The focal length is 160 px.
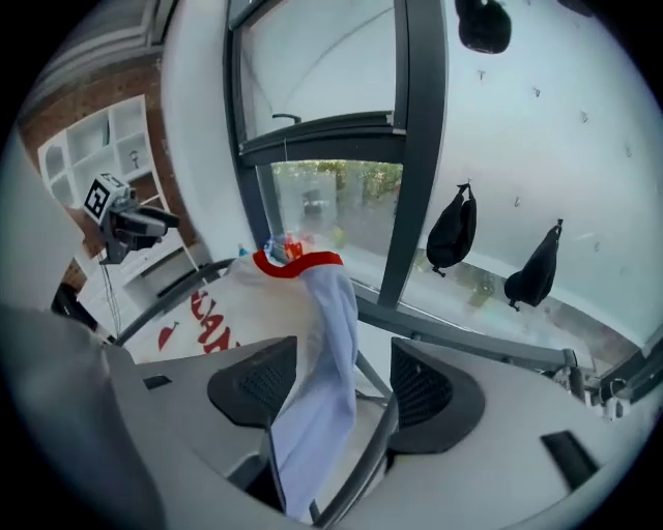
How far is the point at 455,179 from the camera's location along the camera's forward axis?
1.102 feet

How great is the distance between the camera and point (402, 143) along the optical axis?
309mm

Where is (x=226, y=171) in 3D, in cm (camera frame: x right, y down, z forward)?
(-63.0, -51.6, 68.0)

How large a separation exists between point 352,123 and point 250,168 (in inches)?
28.24

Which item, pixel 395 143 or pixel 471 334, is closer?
pixel 395 143

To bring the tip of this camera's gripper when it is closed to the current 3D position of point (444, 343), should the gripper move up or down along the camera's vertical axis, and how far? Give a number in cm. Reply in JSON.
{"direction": "down", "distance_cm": 27.9}

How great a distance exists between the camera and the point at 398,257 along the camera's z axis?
0.464 metres

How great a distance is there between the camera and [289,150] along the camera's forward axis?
499 millimetres

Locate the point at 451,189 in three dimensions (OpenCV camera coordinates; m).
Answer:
(0.305, -0.206, 0.355)

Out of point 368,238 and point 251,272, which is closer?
point 251,272

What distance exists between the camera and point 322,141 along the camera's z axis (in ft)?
1.368

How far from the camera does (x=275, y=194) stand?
2.780 feet

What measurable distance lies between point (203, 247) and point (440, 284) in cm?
197.1

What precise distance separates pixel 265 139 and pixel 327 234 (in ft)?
1.683

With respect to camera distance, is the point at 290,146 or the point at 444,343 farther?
the point at 444,343

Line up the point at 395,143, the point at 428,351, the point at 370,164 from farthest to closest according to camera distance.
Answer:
the point at 370,164 → the point at 395,143 → the point at 428,351

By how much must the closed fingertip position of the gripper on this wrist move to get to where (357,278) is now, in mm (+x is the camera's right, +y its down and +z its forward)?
(98, 22, 689)

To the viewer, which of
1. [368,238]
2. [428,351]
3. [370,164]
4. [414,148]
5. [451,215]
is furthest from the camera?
[368,238]

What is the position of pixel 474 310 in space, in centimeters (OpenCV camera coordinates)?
(55.7, 18.9, 51.7)

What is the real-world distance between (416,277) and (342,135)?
57.9cm

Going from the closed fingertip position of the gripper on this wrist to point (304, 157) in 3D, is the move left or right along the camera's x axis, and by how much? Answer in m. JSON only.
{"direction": "left", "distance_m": 0.122}

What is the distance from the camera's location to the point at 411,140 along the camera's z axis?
0.906ft

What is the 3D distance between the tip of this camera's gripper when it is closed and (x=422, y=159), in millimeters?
389

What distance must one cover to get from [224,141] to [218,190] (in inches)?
10.83

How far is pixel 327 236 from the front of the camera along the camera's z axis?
75.5 centimetres

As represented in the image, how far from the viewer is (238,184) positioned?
30.02 inches

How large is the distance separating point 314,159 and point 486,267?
2.221ft
